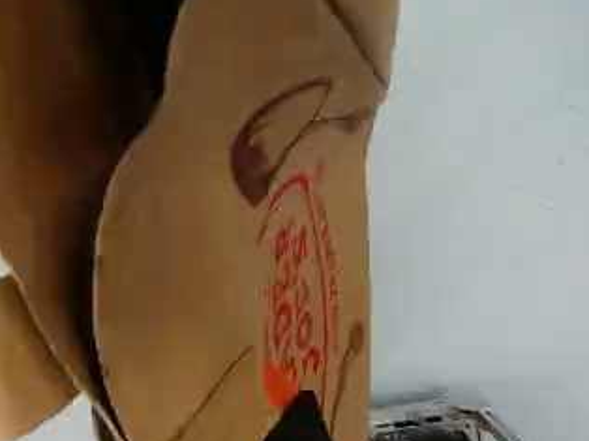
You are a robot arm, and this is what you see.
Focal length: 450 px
Could you estimate how far the point at 586,293 is from the camera? Round it.
Answer: 79 cm.
Give the 3D distance separating the point at 586,293 and the point at 439,226. Round it.
Answer: 28 cm.
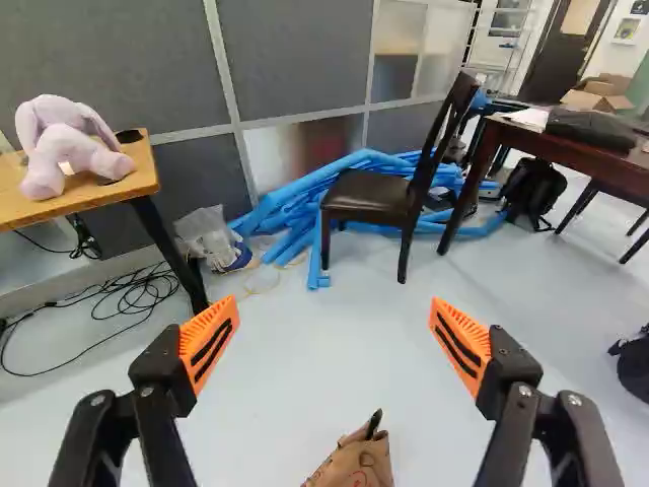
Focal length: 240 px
Could you estimate how far the point at 425,205 is from the camera? Round it.
Answer: 166 cm.
Give the 3D distance separating the point at 156,100 and the point at 482,287. Round it.
Answer: 175 cm.
